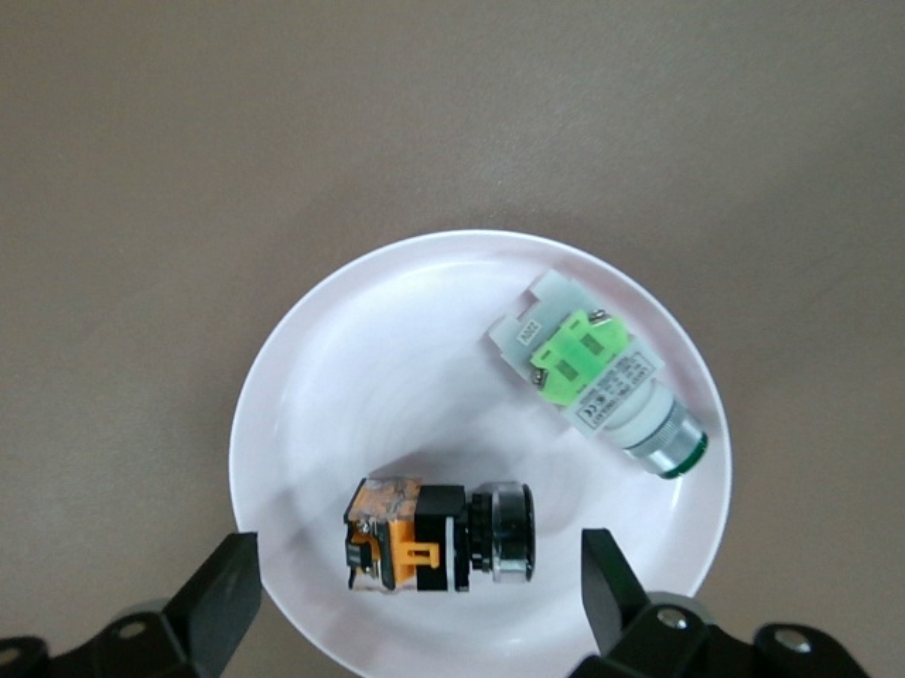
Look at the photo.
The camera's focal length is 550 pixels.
Operator: Lining up with the green switch at column 601, row 375 — what's the left/right and up/down move for the gripper?
Robot: Right: 5.9 cm / up: 4.6 cm.
Operator: left/right distance from the fingertips to the orange switch at column 440, row 536
Robot: Right: 0.6 cm.
Operator: Report the distance the orange switch at column 440, row 536 lies ahead of the fingertips along the gripper's heading.
Robot: 2.3 cm.
